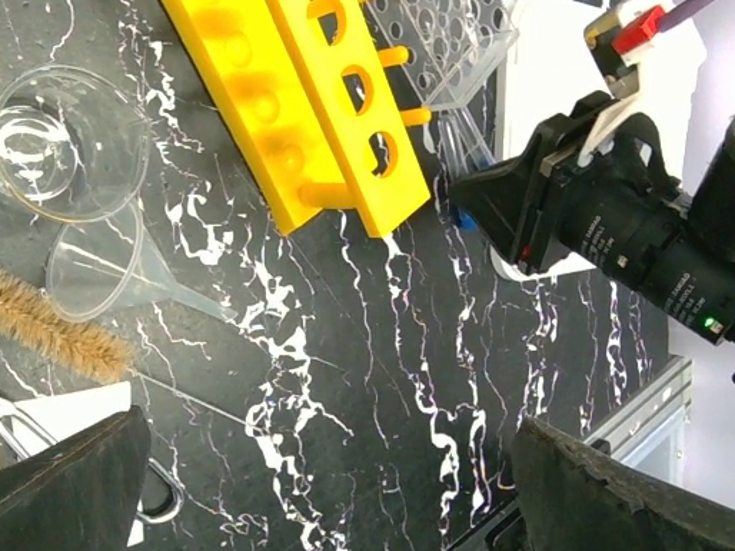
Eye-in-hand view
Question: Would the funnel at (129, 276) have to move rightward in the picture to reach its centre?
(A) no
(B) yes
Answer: (B)

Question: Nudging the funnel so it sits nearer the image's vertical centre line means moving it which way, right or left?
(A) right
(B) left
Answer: (A)

